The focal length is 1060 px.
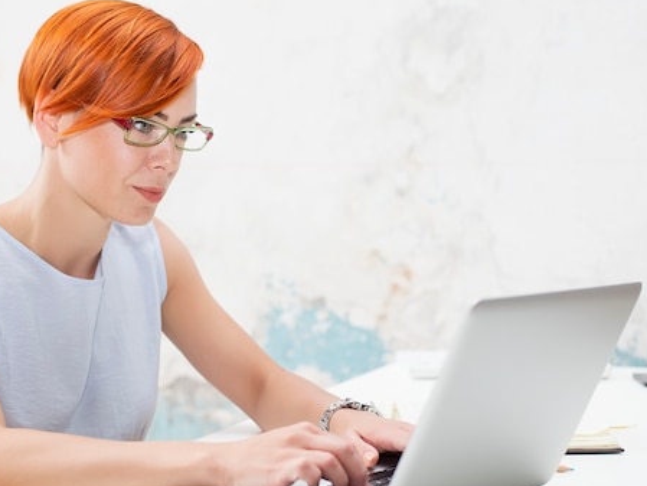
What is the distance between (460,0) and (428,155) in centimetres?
42

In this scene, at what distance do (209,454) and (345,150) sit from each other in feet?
6.62

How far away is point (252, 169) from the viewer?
118 inches

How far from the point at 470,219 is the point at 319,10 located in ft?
2.34

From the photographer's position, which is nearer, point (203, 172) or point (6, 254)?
point (6, 254)

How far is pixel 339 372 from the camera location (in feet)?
9.77

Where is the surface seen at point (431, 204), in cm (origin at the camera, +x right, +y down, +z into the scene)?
(30, -11, 290)

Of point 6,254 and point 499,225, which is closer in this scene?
point 6,254

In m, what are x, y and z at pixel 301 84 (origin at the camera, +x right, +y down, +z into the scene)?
(-0.06, -0.44, 2.96)

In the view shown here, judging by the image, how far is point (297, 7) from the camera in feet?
9.67

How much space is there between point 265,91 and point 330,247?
474mm

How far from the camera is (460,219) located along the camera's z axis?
9.46 feet

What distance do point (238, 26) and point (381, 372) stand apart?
130 cm

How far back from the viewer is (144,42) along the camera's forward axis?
1332mm

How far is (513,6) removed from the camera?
284 cm

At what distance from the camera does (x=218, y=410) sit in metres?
3.05

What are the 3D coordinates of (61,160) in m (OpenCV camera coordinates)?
(-0.35, -0.11, 1.40)

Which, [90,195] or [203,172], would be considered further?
[203,172]

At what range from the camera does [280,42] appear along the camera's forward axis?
9.71 ft

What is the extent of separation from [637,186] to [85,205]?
70.8 inches

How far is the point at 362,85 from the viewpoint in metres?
2.92
